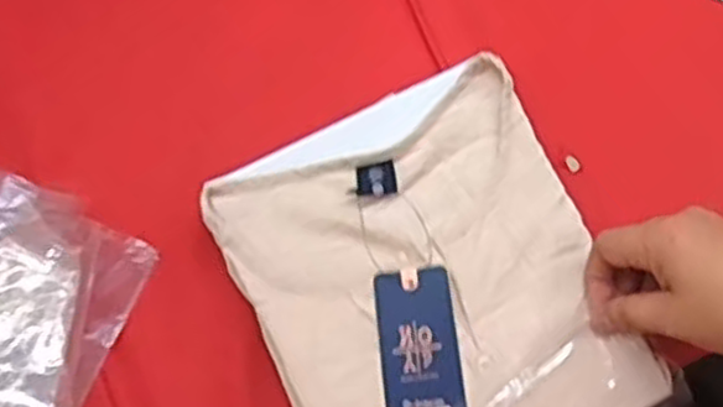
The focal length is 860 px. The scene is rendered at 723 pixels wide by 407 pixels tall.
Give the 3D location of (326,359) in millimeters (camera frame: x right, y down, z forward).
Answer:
(-20, 94, 521)

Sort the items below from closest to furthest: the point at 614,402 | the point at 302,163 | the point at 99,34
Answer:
the point at 614,402 → the point at 302,163 → the point at 99,34

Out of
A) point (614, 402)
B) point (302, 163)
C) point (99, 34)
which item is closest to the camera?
point (614, 402)

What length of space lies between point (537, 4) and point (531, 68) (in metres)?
0.051

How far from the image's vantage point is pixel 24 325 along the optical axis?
588 mm

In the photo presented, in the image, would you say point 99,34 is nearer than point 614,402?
No

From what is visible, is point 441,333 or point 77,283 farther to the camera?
point 77,283

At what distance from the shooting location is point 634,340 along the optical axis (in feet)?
1.697

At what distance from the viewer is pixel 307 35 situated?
0.645 m

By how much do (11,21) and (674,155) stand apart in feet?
1.569

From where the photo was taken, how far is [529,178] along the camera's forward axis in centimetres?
55.0

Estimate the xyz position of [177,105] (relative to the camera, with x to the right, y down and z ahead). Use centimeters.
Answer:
(-13.1, -7.1, 64.9)

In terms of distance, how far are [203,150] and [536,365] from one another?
0.944 feet

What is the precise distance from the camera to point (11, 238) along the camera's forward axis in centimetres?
58.4

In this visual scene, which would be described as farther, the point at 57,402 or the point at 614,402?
the point at 57,402

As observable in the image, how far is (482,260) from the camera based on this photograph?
53.1cm

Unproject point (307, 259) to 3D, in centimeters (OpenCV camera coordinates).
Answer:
(-3.2, 3.5, 54.6)

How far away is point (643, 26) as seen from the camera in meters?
0.587

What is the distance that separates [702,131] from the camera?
562 mm

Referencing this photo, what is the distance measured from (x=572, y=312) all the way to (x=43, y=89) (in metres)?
0.402

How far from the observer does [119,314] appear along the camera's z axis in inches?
23.17

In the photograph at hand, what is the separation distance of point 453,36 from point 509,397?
25.8 cm

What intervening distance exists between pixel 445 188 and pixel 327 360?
0.432 ft
